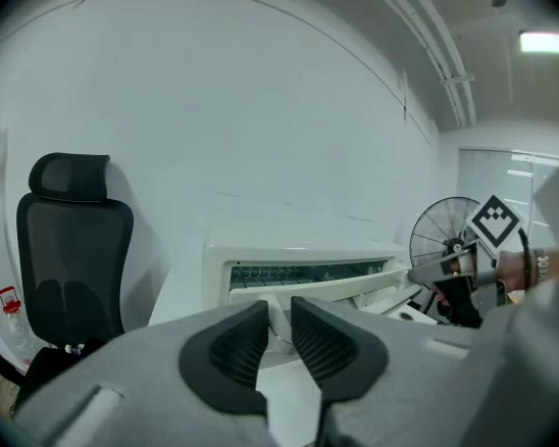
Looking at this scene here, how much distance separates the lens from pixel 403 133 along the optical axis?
993 mm

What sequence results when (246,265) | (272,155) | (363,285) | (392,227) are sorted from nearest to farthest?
(246,265)
(363,285)
(272,155)
(392,227)

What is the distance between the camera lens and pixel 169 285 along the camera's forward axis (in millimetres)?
416

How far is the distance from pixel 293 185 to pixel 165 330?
66.7 centimetres

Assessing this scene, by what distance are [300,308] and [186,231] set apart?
1.858 ft

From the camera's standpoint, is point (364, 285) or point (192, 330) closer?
point (192, 330)

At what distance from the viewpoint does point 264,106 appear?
547mm

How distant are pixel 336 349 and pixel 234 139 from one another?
640mm

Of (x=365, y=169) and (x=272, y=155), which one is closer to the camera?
(x=272, y=155)

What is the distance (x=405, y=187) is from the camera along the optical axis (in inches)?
44.16

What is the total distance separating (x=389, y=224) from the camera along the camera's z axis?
3.597 feet

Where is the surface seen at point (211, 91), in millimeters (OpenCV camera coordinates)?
(-256, -501, 451)

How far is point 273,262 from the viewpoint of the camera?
0.164m

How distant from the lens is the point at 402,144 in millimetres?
1005

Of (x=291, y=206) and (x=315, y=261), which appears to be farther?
(x=291, y=206)

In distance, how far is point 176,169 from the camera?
0.474m

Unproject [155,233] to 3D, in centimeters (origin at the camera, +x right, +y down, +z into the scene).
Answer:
(-45.8, 3.5, 48.1)

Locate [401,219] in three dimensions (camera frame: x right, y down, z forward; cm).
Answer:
(110.3, -3.5, 118.7)

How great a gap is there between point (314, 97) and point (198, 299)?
3.150 feet

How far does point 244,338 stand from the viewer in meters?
0.077

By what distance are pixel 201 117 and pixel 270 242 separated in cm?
57.2

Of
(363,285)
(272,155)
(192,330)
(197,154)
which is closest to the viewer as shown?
(192,330)

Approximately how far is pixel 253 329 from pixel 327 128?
854 mm
